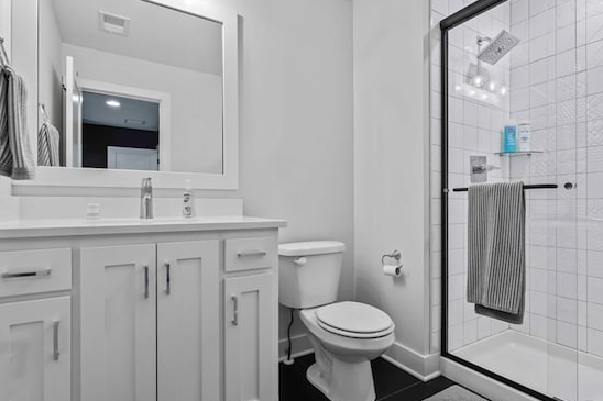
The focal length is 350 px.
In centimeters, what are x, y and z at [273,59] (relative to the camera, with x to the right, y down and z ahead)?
(-17, -86, 212)

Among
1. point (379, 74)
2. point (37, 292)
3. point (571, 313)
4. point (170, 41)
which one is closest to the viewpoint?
point (37, 292)

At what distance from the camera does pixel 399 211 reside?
209 centimetres

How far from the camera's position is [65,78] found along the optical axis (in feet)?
5.34

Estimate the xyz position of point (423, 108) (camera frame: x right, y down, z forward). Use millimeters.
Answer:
(690, -524, 1930)

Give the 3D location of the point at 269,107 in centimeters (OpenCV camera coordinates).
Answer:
(-19, -57, 211)

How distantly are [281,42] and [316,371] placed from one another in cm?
196

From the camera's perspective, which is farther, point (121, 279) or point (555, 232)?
point (555, 232)

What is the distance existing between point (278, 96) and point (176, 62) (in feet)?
1.98

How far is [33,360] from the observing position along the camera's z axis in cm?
111

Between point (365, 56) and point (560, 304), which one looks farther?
point (365, 56)

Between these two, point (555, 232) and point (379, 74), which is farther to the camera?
point (379, 74)

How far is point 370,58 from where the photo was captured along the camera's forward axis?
2.31 m

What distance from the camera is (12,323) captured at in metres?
1.08

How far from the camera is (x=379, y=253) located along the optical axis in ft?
7.35

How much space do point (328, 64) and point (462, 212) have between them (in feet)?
4.26

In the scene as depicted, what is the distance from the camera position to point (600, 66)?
1.48 metres

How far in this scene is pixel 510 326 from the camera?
1946 millimetres

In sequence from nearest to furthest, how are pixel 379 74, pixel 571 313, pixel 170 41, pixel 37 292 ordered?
pixel 37 292, pixel 571 313, pixel 170 41, pixel 379 74

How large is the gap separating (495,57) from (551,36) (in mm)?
330

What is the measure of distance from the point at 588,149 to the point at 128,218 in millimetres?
2130

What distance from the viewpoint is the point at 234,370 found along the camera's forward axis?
1.43 m

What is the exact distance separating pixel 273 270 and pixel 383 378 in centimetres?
99
